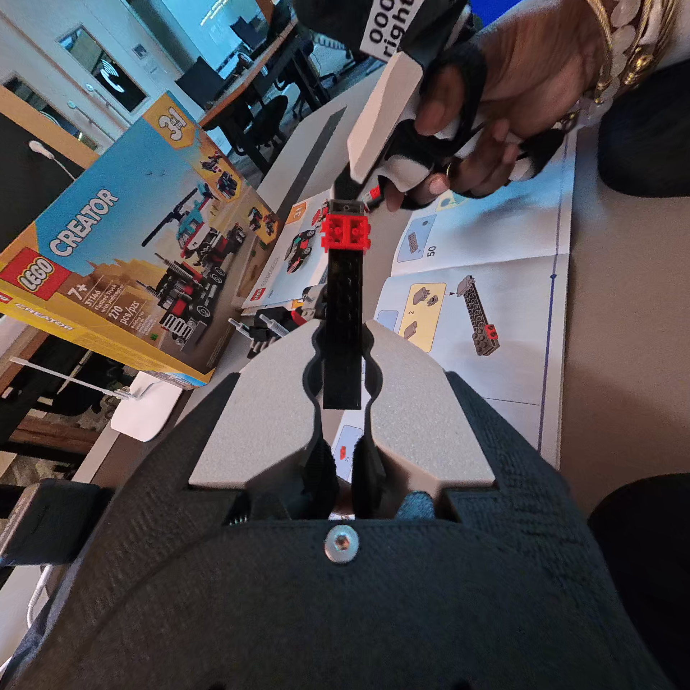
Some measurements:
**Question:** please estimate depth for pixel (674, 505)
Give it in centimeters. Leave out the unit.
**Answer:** 9.9

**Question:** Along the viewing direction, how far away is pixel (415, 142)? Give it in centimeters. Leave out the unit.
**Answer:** 15.9

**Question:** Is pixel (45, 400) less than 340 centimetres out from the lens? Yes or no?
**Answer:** Yes.

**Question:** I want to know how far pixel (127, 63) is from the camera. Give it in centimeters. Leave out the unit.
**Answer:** 382.7

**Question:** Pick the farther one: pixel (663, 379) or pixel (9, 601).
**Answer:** pixel (9, 601)

